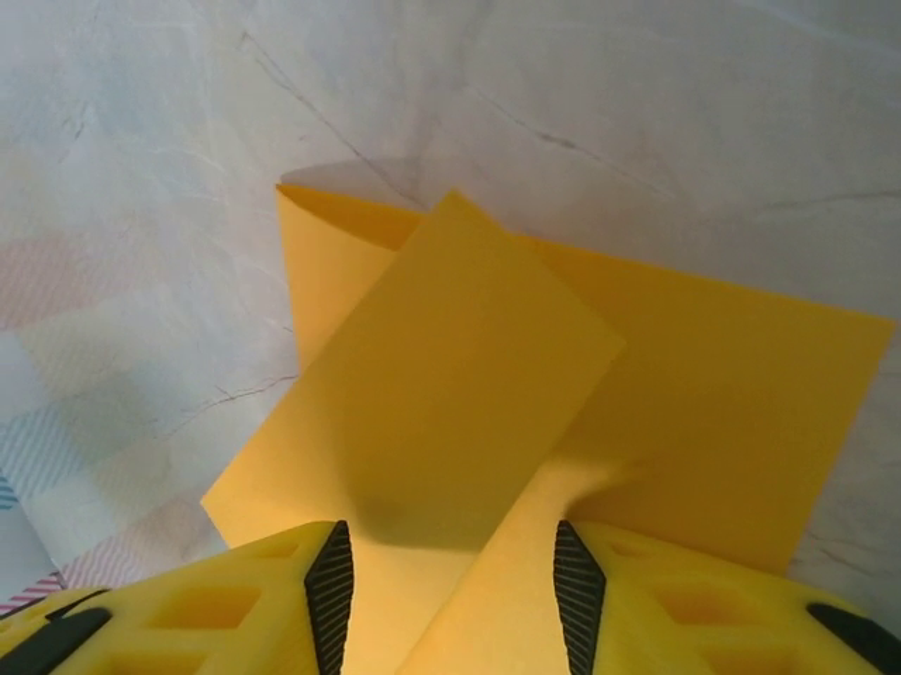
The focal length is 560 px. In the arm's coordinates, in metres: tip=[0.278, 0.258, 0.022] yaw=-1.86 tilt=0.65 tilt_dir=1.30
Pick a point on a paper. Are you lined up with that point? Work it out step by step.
Paper: pixel (420, 421)
Going straight down, the gripper lands at: (452, 547)
Offset right in the picture ≈ -0.008 m
Offset up in the picture ≈ 0.022 m
Picture right, in the arm's axes = (cos(yaw), sin(yaw)) = (cos(-1.86), sin(-1.86)) = (-0.285, -0.958)
Picture up, in the arm's axes = (-sin(yaw), cos(yaw)) = (0.958, -0.285)
Move = offset right · picture right + offset up · picture up = -0.008 · (-0.285, -0.958) + 0.022 · (0.958, -0.285) = (0.023, 0.001) m
Target = tip + move = (0.278, 0.258) + (0.023, 0.001) = (0.301, 0.259) m
Length of the move = √(0.023² + 0.001²) = 0.023 m
Lined up (within 0.02 m)? 0.023 ≥ 0.02, so no
